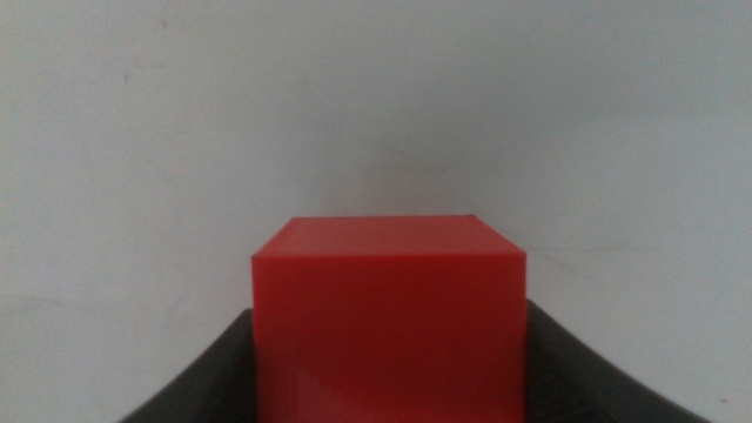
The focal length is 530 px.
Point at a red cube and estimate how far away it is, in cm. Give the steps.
Pixel: (390, 313)
Edge pixels: (254, 319), (525, 319)
Size in pixels = 525 − 254 = 271 px
Real size ≈ 5.2 cm
Distance from the camera = focal length × real size / size in pixels = 530 × 5.2 / 271 = 10.2 cm
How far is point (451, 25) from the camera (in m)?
0.173
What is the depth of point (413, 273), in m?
0.096
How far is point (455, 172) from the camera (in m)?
0.174
